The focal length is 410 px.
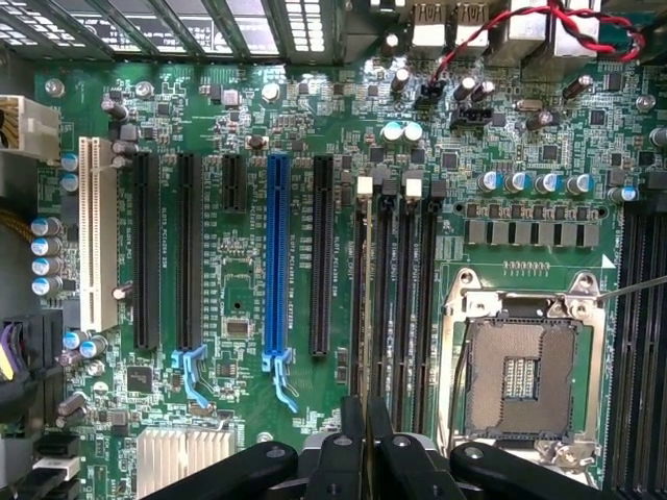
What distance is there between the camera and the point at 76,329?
0.197 meters

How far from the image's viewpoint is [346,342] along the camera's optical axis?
196 mm

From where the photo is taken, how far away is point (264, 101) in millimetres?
190

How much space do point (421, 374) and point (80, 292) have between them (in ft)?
0.526

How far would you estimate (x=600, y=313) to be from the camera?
192 millimetres

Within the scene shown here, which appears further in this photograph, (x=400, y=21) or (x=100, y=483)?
(x=100, y=483)

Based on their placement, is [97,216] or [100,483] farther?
[100,483]

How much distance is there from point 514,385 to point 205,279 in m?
0.156

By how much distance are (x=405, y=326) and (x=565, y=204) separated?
0.308ft

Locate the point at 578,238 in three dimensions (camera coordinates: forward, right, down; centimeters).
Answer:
(18.6, 11.3, -0.8)

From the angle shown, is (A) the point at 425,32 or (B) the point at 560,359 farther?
(B) the point at 560,359

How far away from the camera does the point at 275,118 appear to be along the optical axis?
7.49 inches

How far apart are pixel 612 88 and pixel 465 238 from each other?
9.5 centimetres

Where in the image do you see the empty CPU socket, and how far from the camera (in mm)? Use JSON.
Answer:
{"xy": [522, 376], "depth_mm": 195}

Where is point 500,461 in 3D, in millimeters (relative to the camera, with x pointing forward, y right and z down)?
(99, 41, 50)

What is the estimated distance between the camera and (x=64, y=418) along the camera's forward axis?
19.0 cm

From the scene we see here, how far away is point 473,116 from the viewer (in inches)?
7.20

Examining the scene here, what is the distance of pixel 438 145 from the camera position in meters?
0.190
